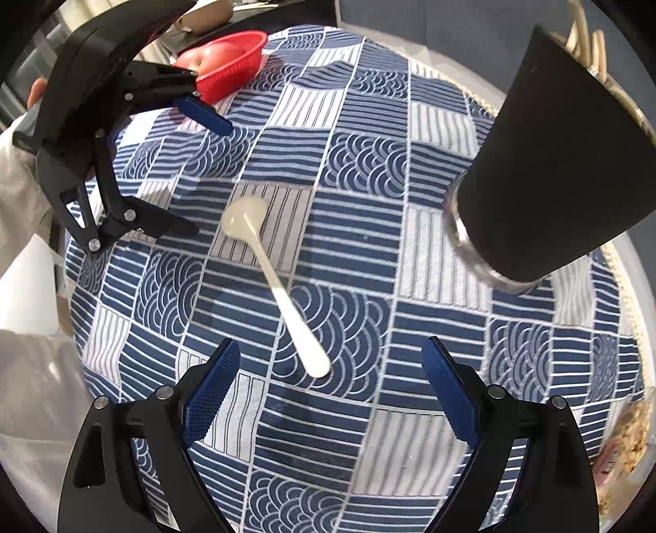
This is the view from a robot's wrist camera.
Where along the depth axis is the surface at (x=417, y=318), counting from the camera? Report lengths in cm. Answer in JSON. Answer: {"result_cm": 16.0}
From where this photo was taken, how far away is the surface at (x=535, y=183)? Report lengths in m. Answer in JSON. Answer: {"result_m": 0.086}
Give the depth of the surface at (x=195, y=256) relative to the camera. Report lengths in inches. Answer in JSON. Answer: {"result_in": 7.5}
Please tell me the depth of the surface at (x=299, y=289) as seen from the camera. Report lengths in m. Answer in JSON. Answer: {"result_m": 0.174}
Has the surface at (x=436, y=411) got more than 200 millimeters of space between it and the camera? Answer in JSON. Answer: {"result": false}
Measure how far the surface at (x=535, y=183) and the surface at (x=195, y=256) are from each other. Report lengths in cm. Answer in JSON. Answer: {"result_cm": 23.7}
